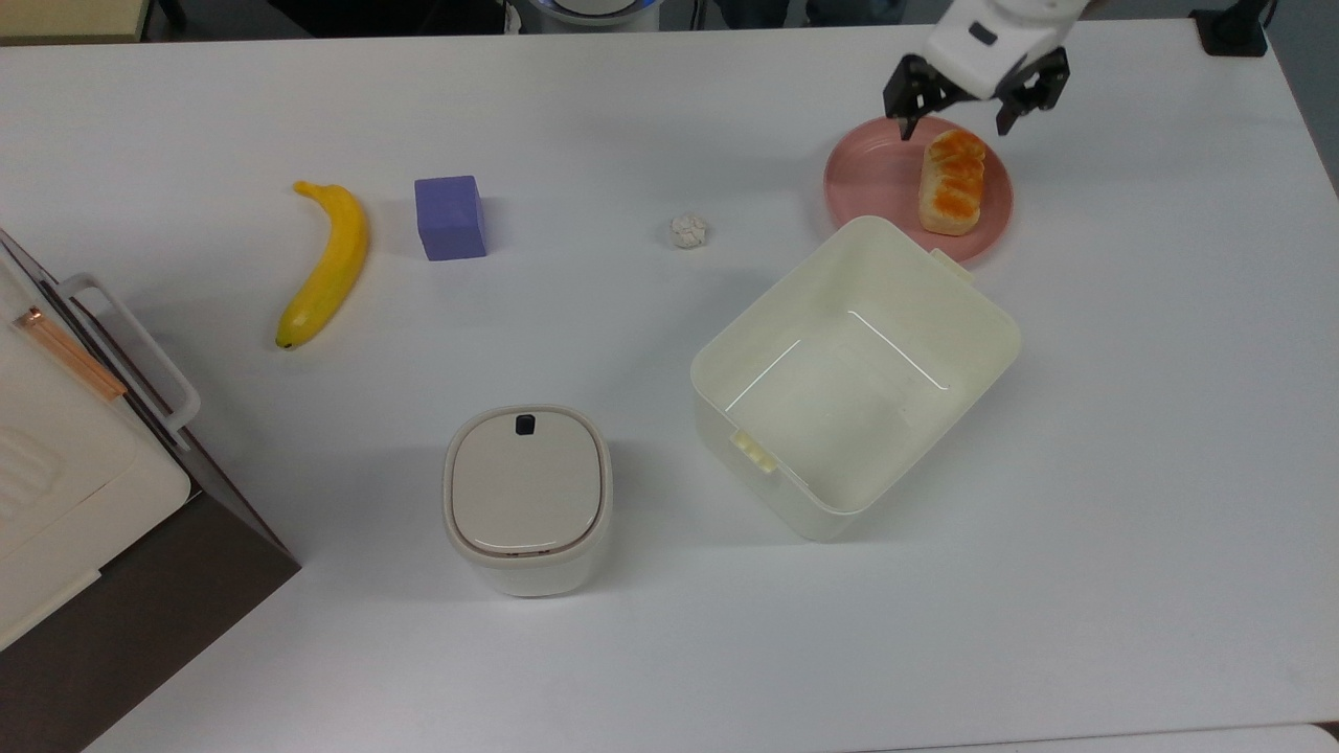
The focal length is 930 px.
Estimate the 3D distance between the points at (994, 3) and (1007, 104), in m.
0.160
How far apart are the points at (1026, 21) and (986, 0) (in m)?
0.033
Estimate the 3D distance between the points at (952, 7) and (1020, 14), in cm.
4.9
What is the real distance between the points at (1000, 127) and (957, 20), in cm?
22.2
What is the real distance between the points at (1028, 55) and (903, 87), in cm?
12.8
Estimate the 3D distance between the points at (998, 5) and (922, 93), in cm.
16.8
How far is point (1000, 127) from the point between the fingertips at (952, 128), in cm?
4.5
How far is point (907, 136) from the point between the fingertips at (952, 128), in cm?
4.8
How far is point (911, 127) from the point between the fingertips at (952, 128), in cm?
5.2
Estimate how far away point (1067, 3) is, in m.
0.665
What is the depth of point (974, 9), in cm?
69.1
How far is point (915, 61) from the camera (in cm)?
79.7
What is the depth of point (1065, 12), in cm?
67.1
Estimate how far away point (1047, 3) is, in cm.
66.3
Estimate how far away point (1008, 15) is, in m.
0.682
